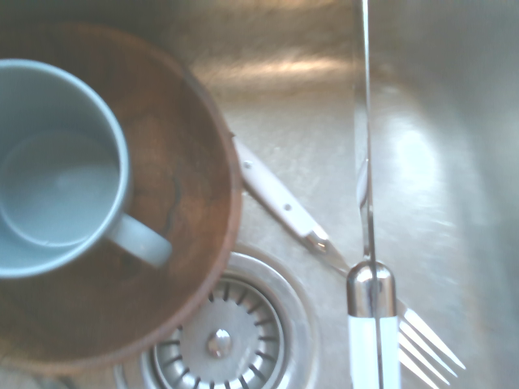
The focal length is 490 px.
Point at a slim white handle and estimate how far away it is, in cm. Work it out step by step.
Location: (269, 190)
Edges: (258, 198), (278, 179)
Apparent size = sqrt((278 - 258)^2 + (198 - 179)^2) = 28 px
Physical size ≈ 1.7 cm
Depth = focal length * physical size / apparent size = 490 * 1.7 / 28 = 29.8 cm
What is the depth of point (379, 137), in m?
0.321
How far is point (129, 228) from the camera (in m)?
0.223
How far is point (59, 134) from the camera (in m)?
0.275
